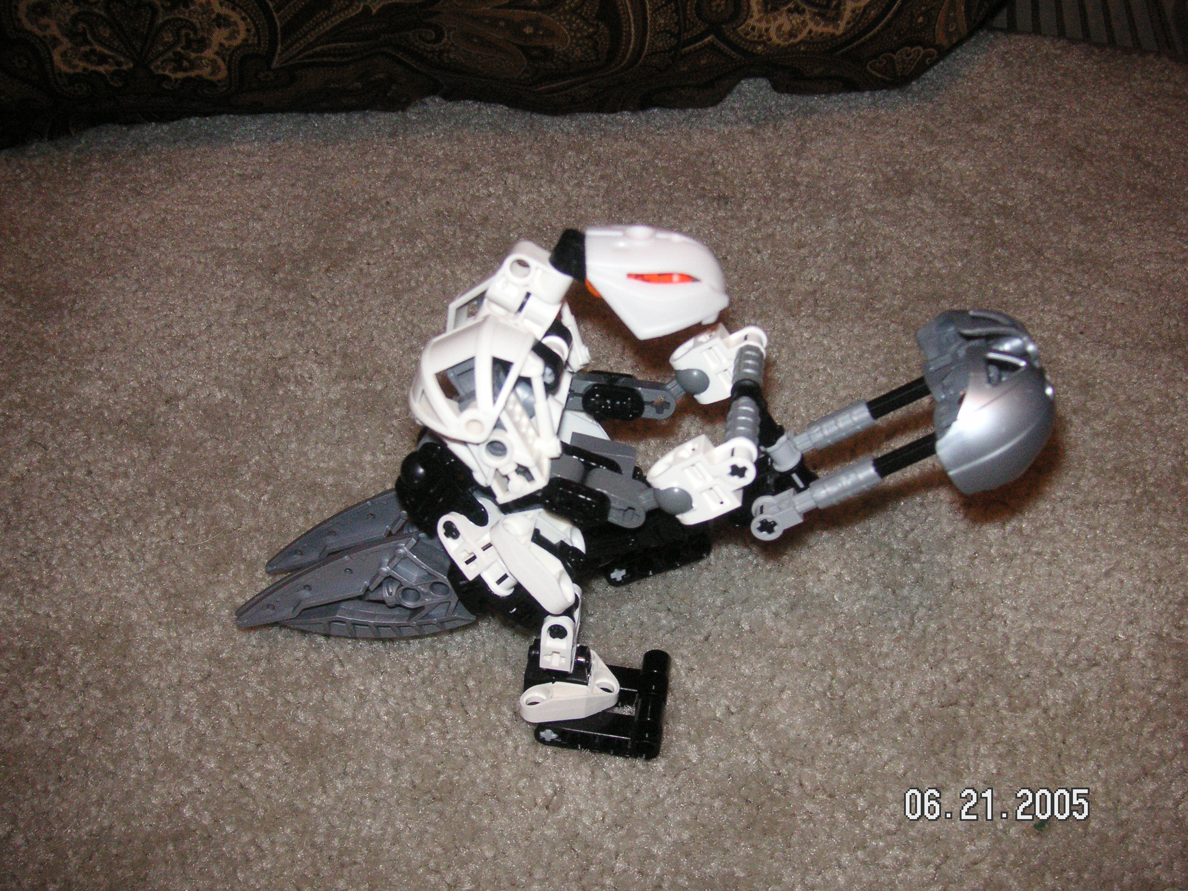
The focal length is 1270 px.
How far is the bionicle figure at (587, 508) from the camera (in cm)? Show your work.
Edge pixels: (239, 621), (1052, 391)
Real span ≈ 21.3 cm
Span in the image = √((1052 − 239)² + (621 − 391)²) = 845 px
Depth = focal length × real span / span in the image = 1270 × 21.3 / 845 = 32.0 cm
